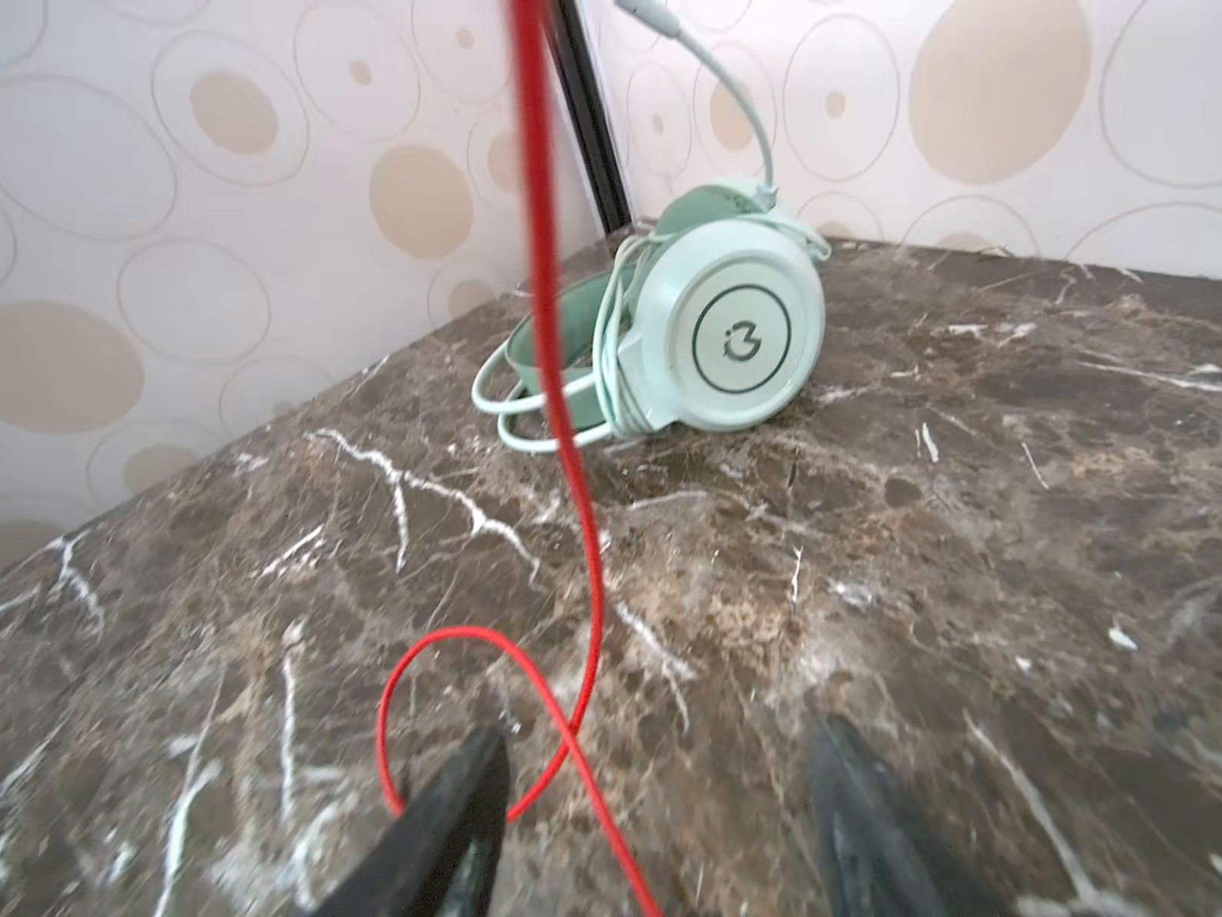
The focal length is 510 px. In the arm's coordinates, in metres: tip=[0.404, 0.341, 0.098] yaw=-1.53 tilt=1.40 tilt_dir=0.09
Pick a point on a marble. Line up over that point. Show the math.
Marble: at (1046, 545)
Going straight down, the gripper lands at: (729, 893)
Error right in the image ≈ 0.132 m
Error up in the image ≈ 0.090 m
Image right, in the arm's axes = (cos(yaw), sin(yaw)) = (cos(-1.53), sin(-1.53)) = (0.041, -0.999)
Image up, in the arm's axes = (-sin(yaw), cos(yaw)) = (0.999, 0.041)
Move = error right × image right + error up × image up = 0.132 × (0.041, -0.999) + 0.090 × (0.999, 0.041) = (0.095, -0.128) m
New position = tip + move = (0.404, 0.341) + (0.095, -0.128) = (0.499, 0.213) m
Length of the move = √(0.095² + (-0.128)²) = 0.159 m
Lined up to begin with (within 0.02 m)? 0.159 ≥ 0.02, so no
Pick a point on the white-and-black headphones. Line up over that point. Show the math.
White-and-black headphones: at (699, 326)
Going straight down, the gripper lands at: (729, 893)
Error right in the image ≈ 0.019 m (measured parallel to the ground, though from here the point appears left of the landing spot)
Error up in the image ≈ 0.184 m
Image right, in the arm's axes = (cos(yaw), sin(yaw)) = (cos(-1.53), sin(-1.53)) = (0.041, -0.999)
Image up, in the arm's axes = (-sin(yaw), cos(yaw)) = (0.999, 0.041)
Move = error right × image right + error up × image up = 0.019 × (0.041, -0.999) + 0.184 × (0.999, 0.041) = (0.185, -0.011) m
New position = tip + move = (0.404, 0.341) + (0.185, -0.011) = (0.589, 0.330) m
Length of the move = √(0.185² + (-0.011)²) = 0.185 m
Lined up to begin with (within 0.02 m)? 0.185 ≥ 0.02, so no
